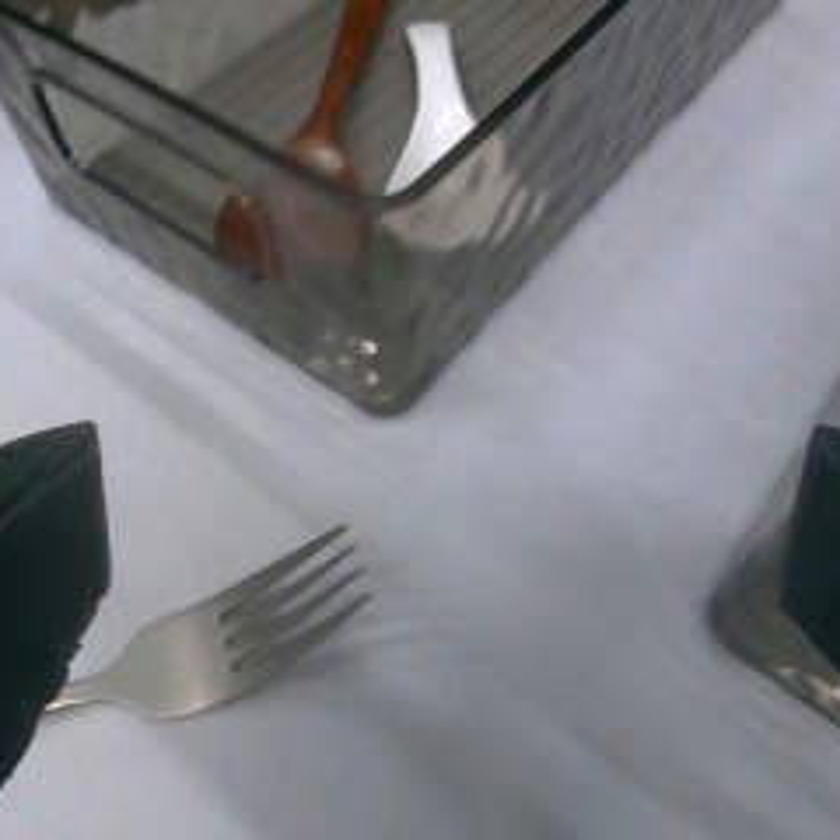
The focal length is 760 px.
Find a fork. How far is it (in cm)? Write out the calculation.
Pixel: (201, 656)
Edge pixels: (118, 701), (359, 574)
Span in pixels = √((359 - 118)² + (701 - 574)²) = 272 px
True span ≈ 6.0 cm
Depth = focal length × true span / span in pixels = 760 × 6.0 / 272 = 16.8 cm
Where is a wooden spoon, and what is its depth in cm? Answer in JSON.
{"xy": [313, 138], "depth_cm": 23.7}
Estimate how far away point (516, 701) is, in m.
0.163
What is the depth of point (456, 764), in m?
0.157
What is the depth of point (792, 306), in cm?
21.7
